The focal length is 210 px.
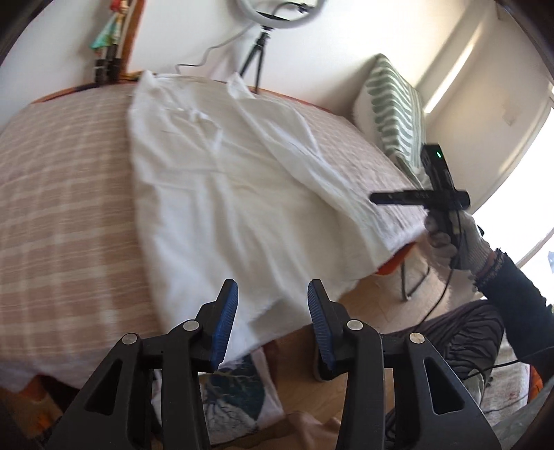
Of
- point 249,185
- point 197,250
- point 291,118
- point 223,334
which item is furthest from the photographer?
point 291,118

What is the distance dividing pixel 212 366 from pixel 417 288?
1289 millimetres

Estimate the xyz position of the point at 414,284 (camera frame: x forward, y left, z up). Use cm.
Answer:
(96.2, -81.1, -32.4)

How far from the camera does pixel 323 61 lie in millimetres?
608

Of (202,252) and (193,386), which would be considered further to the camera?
(202,252)

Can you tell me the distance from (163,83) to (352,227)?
0.485 meters

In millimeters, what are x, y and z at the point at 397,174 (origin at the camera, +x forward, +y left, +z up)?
(586, -413, 170)

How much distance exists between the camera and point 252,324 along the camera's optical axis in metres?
0.161

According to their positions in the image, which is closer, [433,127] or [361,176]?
[361,176]

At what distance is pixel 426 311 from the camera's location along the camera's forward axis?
0.885 metres

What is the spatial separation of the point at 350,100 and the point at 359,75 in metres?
0.141

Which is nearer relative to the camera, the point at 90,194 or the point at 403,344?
the point at 403,344

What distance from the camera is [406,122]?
72.2 centimetres

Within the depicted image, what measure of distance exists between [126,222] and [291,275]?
0.541 ft

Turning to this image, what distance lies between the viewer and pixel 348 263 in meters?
0.237

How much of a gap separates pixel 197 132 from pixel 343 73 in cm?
78.7

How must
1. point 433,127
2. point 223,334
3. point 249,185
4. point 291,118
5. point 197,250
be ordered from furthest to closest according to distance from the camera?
point 433,127 → point 291,118 → point 249,185 → point 197,250 → point 223,334

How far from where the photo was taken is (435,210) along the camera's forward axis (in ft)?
0.747

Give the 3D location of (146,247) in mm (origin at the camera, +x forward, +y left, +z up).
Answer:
(144, 96, -16)

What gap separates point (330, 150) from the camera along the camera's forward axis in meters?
0.443

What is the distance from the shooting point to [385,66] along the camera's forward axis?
0.616 metres

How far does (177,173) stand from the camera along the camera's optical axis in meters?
0.196

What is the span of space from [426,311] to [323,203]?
113.2cm
